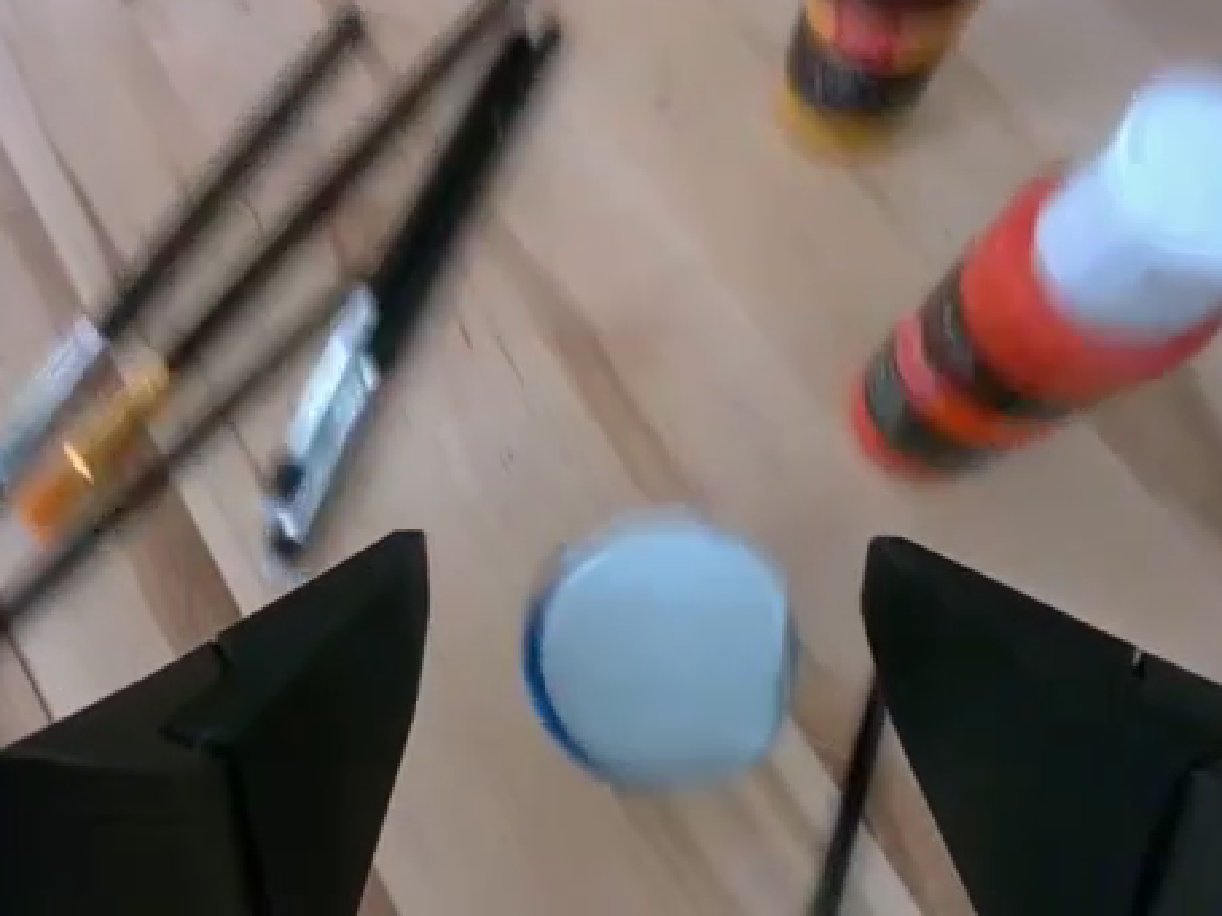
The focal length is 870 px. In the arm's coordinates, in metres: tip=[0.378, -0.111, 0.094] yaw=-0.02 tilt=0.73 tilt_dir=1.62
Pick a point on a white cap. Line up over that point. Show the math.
White cap: at (1196, 216)
Spot straight below the gripper: (653, 593)
Gap right in the image: about 0.065 m
Gap up in the image: about 0.040 m
Image right, in the arm's axes = (cos(yaw), sin(yaw)) = (cos(-0.02), sin(-0.02)) = (1.000, -0.020)
Image up, in the arm's axes = (-sin(yaw), cos(yaw)) = (0.020, 1.000)
Move = gap right * image right + gap up * image up = 0.065 * (1.000, -0.020) + 0.040 * (0.020, 1.000) = (0.066, 0.039) m
New position = tip + move = (0.378, -0.111) + (0.066, 0.039) = (0.444, -0.072) m
Distance to move = sqrt(0.066^2 + 0.039^2) = 0.077 m
Lined up before the move (within 0.02 m)? 0.077 >= 0.02, so no
